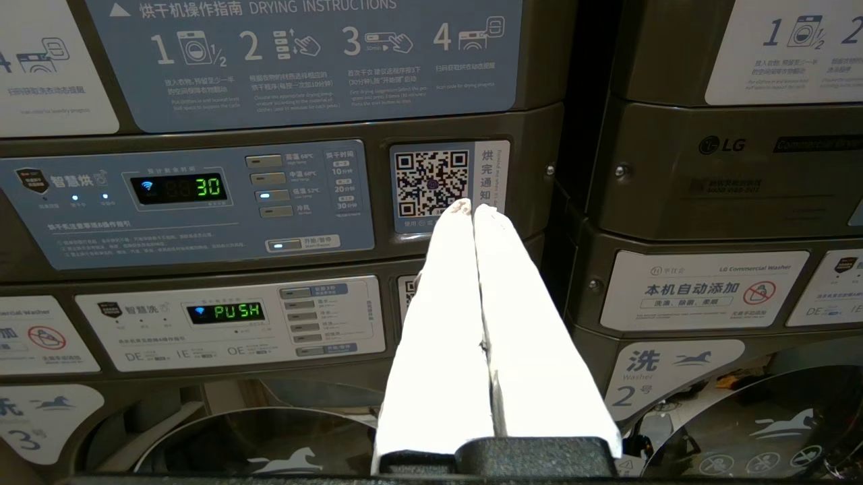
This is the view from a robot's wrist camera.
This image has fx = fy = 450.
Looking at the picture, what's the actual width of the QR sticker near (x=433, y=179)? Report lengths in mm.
62 mm or so.

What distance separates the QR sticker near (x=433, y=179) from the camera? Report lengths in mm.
381 mm from the camera.

